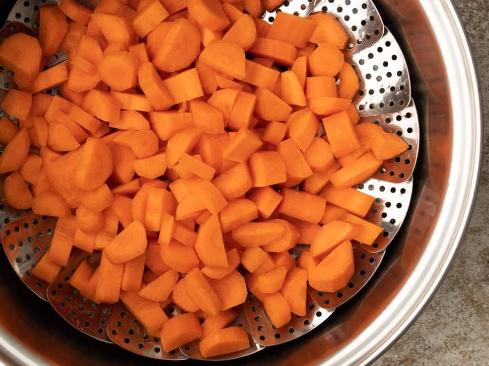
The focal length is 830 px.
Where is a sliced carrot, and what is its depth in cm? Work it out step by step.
Position in the image: (333, 269)
Edges: (315, 289), (351, 244)
Span in pixels = √((351 − 315)² + (289 − 244)²) = 58 px
Actual span ≈ 2.6 cm
Distance = focal length × actual span ÷ span in pixels = 830 × 2.6 ÷ 58 = 37.2 cm
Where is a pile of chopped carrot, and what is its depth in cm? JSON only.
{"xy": [190, 144], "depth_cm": 37.2}
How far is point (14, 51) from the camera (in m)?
0.386
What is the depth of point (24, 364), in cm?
33.6
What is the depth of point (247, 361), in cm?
38.1
